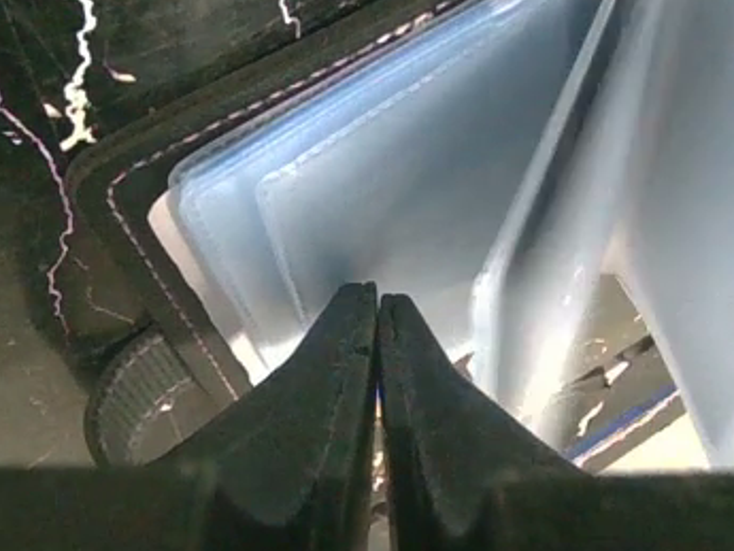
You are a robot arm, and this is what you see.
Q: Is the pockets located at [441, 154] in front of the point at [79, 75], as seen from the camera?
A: no
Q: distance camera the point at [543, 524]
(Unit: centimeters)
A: Somewhere near 3.3 cm.
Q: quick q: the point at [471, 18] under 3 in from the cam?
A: no
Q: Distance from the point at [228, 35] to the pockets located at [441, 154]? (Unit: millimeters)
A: Around 46 mm.
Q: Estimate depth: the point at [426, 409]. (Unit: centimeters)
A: I'd say 9.5 cm.
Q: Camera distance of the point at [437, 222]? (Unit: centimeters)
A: It's roughly 15.5 cm from the lens.
